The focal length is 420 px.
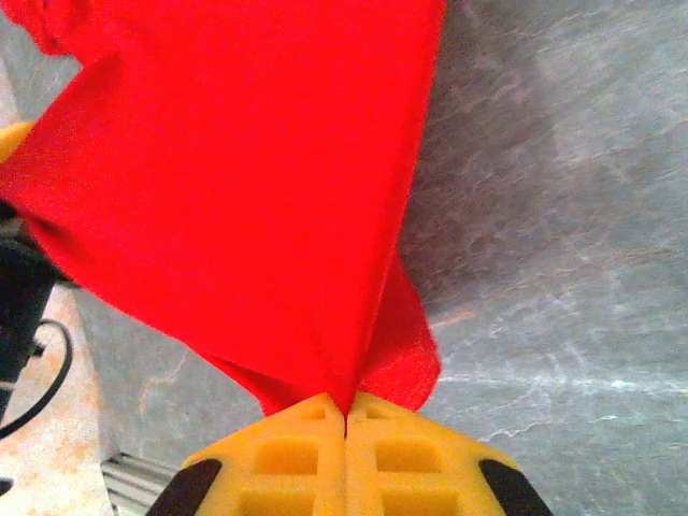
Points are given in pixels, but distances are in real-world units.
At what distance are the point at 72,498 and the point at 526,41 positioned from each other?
2.687 feet

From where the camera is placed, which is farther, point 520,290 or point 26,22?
point 26,22

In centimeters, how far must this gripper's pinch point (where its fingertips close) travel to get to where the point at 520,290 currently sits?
19.2

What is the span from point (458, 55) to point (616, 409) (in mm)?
224

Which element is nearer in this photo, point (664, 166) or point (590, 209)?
point (664, 166)

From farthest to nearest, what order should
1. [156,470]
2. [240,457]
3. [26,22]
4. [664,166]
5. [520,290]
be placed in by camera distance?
[156,470], [26,22], [520,290], [664,166], [240,457]

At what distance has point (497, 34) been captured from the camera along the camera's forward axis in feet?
0.76

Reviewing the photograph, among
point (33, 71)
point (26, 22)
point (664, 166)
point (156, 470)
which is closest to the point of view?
point (664, 166)

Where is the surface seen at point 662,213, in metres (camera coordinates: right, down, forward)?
(0.157, -0.021, 0.208)

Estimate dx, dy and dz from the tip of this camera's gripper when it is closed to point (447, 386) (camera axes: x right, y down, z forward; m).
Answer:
(0.070, 0.058, 0.202)

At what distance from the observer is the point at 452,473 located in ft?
0.20

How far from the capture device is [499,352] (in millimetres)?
270

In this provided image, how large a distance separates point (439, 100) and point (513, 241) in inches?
3.81

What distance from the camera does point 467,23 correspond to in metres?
0.24

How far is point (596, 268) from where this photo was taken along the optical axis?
0.753 ft

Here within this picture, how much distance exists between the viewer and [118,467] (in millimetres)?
646

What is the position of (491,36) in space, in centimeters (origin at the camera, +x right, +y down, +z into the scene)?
(8.0, -12.2, 23.3)

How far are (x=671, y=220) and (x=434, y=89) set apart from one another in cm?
14.5

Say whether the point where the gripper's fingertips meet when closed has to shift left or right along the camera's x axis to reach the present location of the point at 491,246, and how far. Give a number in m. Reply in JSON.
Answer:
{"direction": "right", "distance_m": 0.088}

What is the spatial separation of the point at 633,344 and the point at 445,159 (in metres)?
0.15

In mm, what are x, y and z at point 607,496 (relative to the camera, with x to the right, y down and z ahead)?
(157, 146, 252)

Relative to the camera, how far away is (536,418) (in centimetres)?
26.5

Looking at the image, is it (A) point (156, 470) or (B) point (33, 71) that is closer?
(B) point (33, 71)

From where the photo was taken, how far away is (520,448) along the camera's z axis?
275mm

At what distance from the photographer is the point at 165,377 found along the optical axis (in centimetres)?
50.3

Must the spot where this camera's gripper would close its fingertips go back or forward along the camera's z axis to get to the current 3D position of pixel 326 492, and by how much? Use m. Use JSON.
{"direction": "back", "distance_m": 0.037}

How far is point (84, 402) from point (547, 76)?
0.76 m
